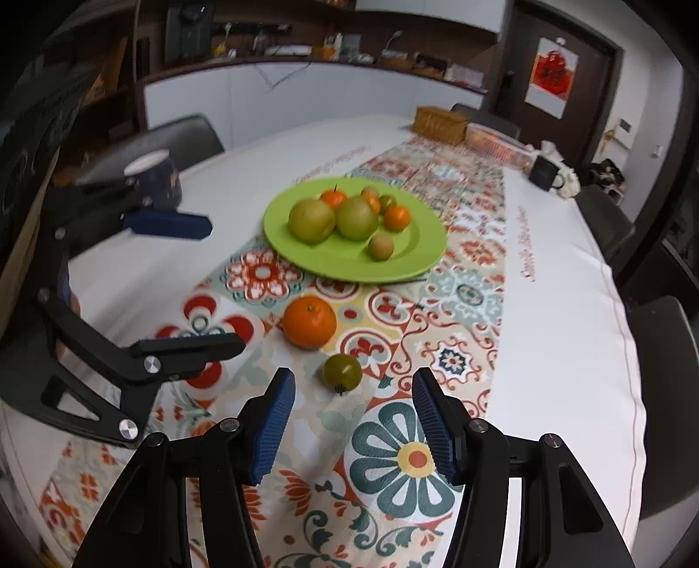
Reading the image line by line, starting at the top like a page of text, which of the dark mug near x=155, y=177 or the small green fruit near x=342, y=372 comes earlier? the dark mug
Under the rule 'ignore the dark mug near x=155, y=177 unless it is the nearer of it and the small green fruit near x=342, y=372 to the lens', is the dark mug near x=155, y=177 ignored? yes
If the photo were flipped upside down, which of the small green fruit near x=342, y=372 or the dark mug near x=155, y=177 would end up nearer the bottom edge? the dark mug
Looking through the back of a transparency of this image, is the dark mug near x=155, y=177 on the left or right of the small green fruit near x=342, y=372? right
